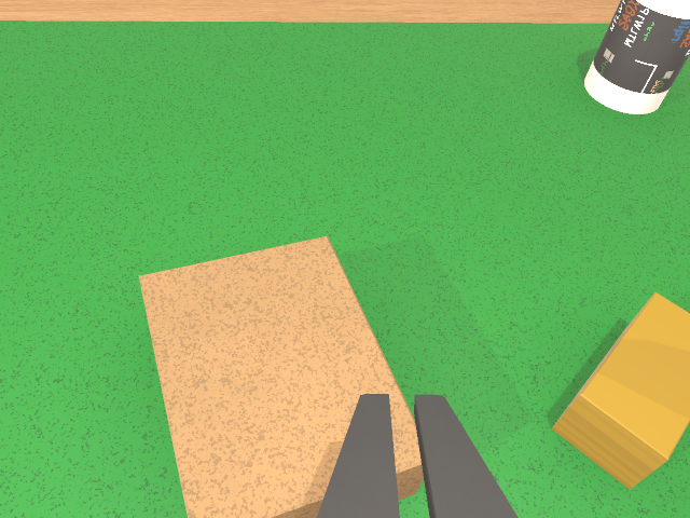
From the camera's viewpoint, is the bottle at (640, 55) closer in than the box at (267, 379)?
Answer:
No.
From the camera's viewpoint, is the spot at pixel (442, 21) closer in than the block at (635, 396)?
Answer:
No.
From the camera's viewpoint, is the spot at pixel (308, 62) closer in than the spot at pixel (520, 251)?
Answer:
No.
